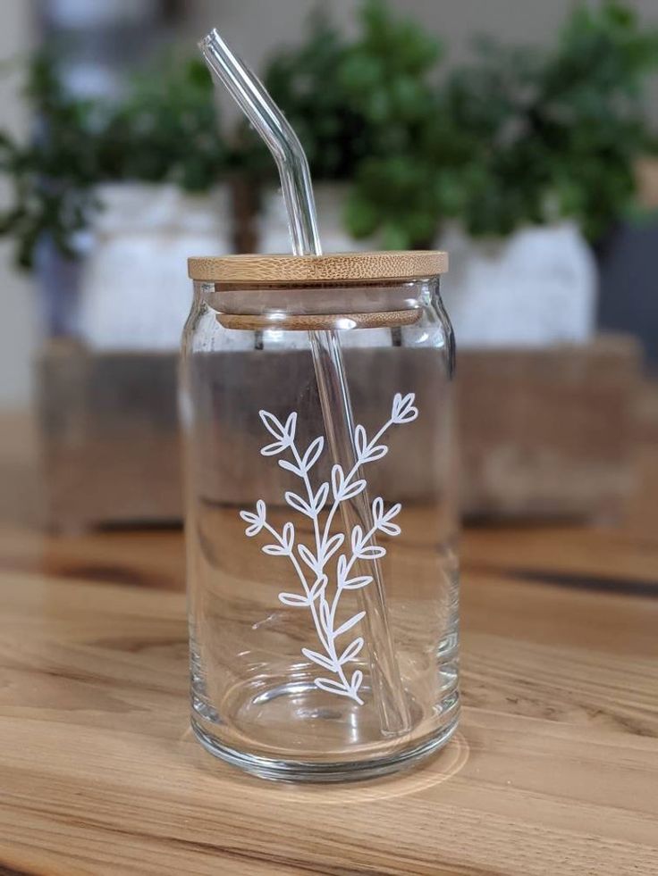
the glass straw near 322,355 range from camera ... 48.0cm
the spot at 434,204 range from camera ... 72.6cm
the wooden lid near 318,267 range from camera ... 44.6cm
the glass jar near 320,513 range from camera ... 48.5cm
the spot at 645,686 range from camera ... 54.1cm
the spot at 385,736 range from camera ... 48.2cm
